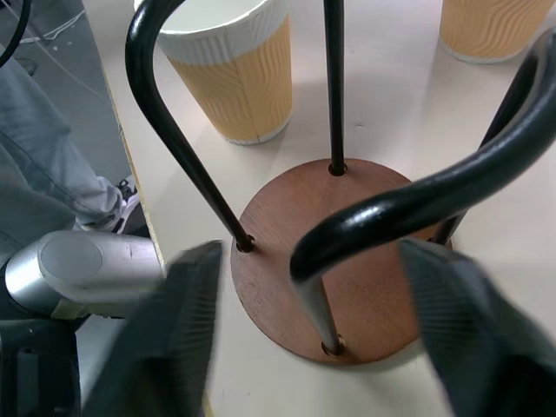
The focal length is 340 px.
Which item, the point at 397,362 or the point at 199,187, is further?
the point at 397,362

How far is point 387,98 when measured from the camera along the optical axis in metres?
0.221

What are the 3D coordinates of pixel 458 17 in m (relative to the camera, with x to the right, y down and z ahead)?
(0.112, -0.115, 0.203)

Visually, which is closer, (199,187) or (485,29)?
(199,187)

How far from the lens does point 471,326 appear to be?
0.067 meters

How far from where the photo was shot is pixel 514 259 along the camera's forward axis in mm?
163

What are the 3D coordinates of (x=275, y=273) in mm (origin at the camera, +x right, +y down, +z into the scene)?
(2, 33, 175)

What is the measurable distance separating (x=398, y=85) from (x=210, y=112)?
0.124 meters

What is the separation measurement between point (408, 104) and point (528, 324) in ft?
0.587

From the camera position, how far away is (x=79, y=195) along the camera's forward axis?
95.2cm

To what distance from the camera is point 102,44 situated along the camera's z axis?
311 mm

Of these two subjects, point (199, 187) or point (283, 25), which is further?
point (283, 25)

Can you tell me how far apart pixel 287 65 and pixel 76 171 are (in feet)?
3.032

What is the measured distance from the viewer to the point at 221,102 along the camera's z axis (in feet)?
0.616

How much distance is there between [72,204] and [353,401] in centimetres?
99.7

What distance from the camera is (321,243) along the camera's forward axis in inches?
2.41

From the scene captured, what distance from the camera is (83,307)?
13.30 inches
